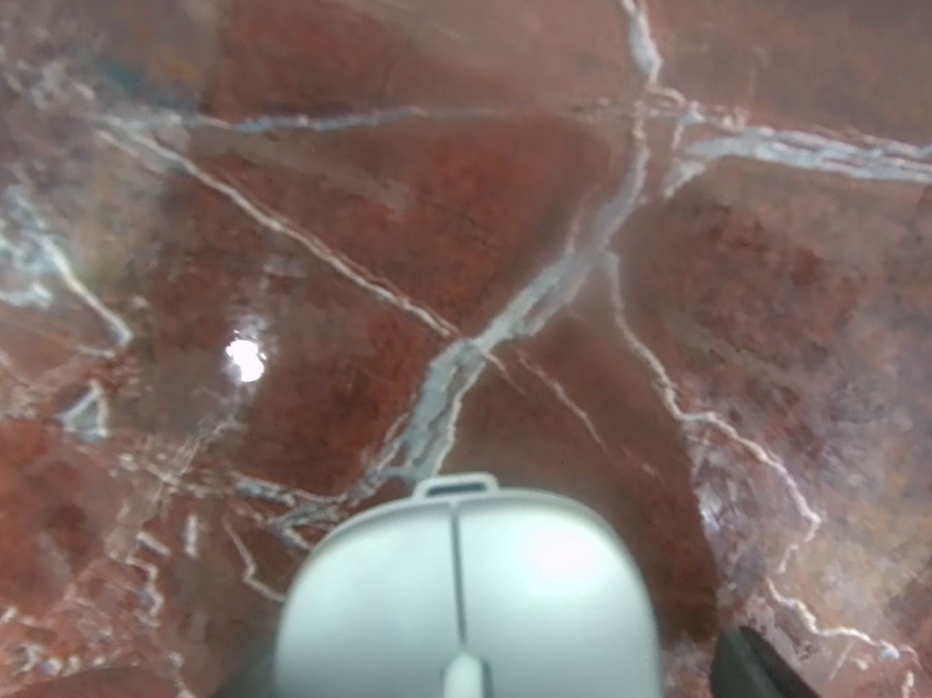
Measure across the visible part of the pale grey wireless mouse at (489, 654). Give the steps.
Physical span ≈ 5.2 cm
Endpoints: (274, 654), (658, 654)
Span in the image = 658 − 274 = 384 px
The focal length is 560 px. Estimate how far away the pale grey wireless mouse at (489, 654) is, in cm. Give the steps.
Distance = focal length × physical span ÷ span in the image = 560 × 5.2 ÷ 384 = 7.6 cm
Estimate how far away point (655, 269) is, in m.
0.083
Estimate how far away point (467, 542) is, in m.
0.077
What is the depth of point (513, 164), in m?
0.078
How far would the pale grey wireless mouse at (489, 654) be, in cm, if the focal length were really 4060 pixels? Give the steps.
Distance = focal length × physical span ÷ span in the image = 4060 × 5.2 ÷ 384 = 55.0 cm
